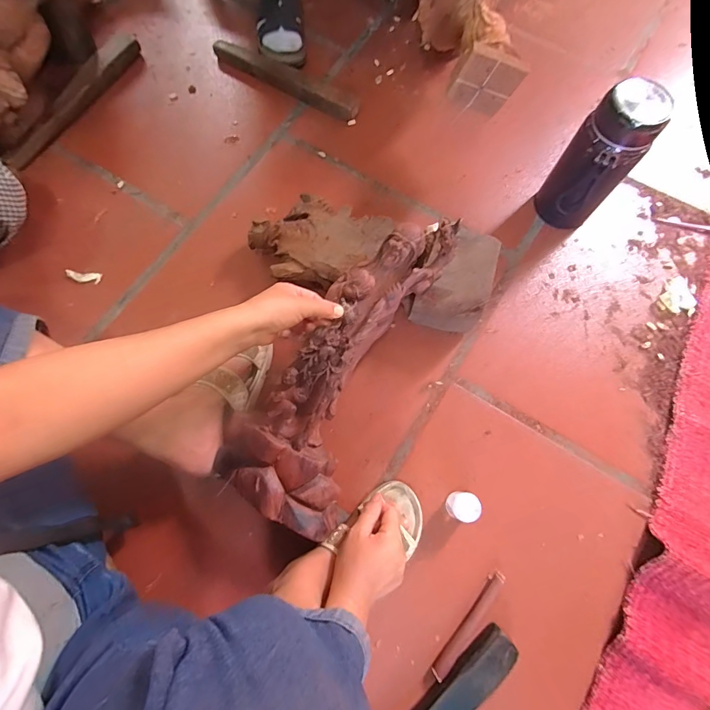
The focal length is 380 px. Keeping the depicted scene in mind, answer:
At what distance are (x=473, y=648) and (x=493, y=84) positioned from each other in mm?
760

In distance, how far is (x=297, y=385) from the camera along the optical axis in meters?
0.471

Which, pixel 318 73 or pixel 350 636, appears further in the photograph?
pixel 318 73

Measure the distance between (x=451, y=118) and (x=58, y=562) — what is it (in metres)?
0.868

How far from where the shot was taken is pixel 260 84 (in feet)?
2.558

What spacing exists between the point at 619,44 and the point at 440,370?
2.714 feet

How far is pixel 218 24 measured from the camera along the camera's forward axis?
0.829 m

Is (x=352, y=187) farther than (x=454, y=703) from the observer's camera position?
Yes

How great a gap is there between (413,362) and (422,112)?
51.6 cm

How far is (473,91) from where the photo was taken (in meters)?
0.564

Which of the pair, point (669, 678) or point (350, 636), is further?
point (669, 678)

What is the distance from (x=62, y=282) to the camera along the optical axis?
0.654m

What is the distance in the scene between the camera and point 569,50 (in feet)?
2.624

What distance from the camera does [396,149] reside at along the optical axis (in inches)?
29.27

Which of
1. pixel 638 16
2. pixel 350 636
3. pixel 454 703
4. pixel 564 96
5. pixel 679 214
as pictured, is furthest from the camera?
pixel 638 16

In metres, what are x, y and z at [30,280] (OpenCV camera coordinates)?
(-0.547, -0.126, 0.649)

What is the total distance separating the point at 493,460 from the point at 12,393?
554 millimetres

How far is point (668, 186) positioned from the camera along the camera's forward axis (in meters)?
0.702

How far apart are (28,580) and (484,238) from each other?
0.620 meters

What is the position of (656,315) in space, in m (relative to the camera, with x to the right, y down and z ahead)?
(0.492, -0.065, 0.628)

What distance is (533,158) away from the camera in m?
0.713

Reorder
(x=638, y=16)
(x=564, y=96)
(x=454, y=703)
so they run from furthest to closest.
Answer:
1. (x=638, y=16)
2. (x=564, y=96)
3. (x=454, y=703)

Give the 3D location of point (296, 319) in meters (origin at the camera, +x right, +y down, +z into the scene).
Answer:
(-0.066, -0.040, 0.431)
